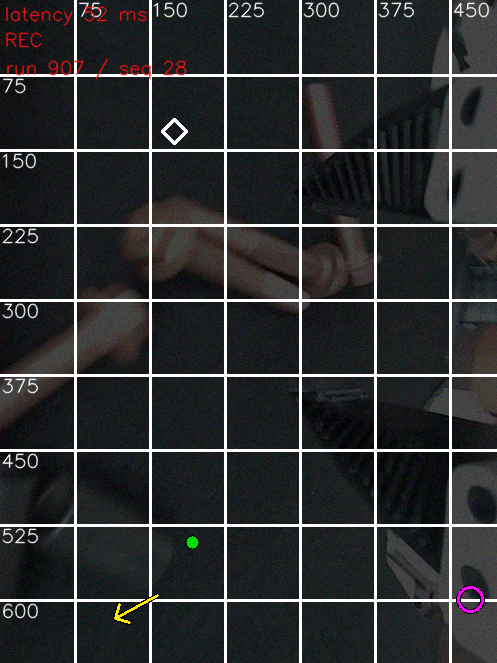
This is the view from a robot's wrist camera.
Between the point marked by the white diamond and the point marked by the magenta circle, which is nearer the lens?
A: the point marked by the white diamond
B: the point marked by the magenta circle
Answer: B
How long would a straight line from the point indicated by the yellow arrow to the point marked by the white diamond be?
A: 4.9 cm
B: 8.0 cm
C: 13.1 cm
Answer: C
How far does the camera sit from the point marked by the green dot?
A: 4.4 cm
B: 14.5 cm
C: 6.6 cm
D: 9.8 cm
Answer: B
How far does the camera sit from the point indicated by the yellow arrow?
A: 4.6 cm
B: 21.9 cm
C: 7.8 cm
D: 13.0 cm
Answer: D
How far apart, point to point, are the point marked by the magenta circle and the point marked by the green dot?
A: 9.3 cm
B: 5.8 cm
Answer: A
